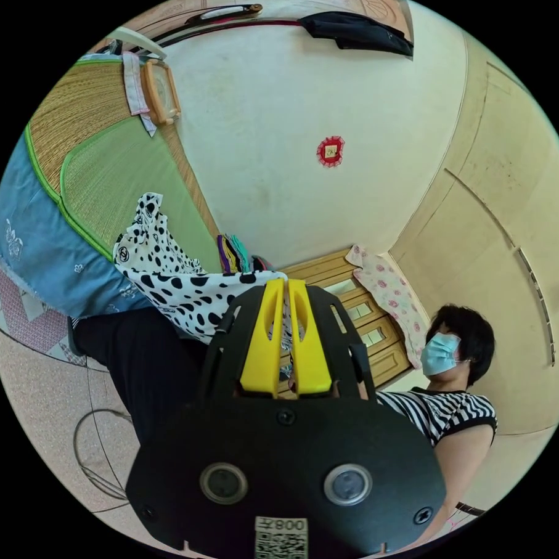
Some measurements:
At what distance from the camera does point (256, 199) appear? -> Around 1.40m.
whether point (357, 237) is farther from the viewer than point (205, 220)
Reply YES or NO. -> YES.
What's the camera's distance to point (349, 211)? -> Around 1.73m.
